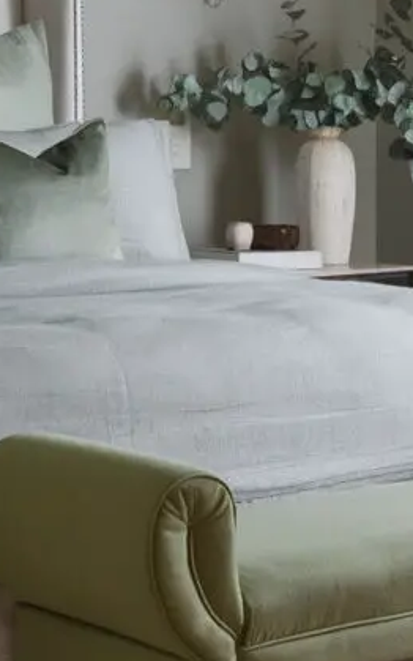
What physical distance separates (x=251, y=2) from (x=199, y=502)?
326 cm

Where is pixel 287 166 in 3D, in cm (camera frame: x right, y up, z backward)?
(23, 46, -562)

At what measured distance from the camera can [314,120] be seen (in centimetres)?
519

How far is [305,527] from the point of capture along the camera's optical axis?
2.75 m

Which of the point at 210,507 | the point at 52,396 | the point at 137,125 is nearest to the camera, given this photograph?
the point at 210,507

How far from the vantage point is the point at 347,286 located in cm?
365

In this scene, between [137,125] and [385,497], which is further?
[137,125]

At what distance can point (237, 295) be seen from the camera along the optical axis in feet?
11.4

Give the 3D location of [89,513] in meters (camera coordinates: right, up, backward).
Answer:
(-0.15, -0.23, -2.54)

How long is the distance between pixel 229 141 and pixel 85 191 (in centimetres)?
146

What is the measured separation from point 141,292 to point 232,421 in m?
0.58

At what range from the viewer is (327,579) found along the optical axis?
2589 millimetres

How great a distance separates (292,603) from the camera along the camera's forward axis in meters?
2.54

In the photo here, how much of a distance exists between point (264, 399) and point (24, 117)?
1.61m

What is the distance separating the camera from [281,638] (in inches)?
100.0

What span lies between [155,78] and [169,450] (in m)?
2.50

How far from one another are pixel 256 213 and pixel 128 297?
2124mm

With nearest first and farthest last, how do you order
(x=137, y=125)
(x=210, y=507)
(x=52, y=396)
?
1. (x=210, y=507)
2. (x=52, y=396)
3. (x=137, y=125)

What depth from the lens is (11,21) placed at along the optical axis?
16.1 ft

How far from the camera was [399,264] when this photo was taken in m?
5.68

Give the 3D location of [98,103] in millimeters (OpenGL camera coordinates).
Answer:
(-280, 588, -5221)

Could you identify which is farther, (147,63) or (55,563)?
(147,63)

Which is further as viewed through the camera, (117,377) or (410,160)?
(410,160)
